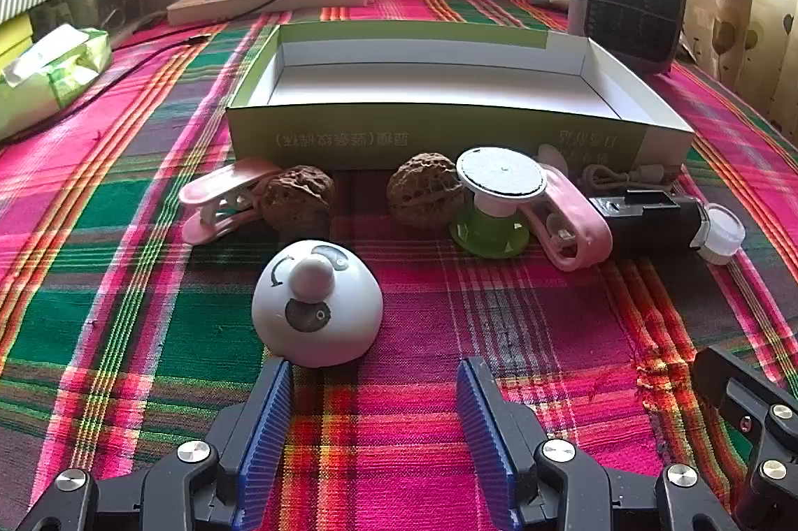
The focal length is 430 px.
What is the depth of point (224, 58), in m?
0.329
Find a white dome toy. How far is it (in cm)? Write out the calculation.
Location: (316, 305)
Edges: (259, 279), (377, 331)
Apparent size = √((377 − 259)² + (331 − 279)²) = 129 px
Physical size ≈ 3.9 cm
Depth = focal length × physical size / apparent size = 430 × 3.9 / 129 = 13.0 cm
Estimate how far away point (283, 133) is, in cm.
18.4
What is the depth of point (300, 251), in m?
0.134
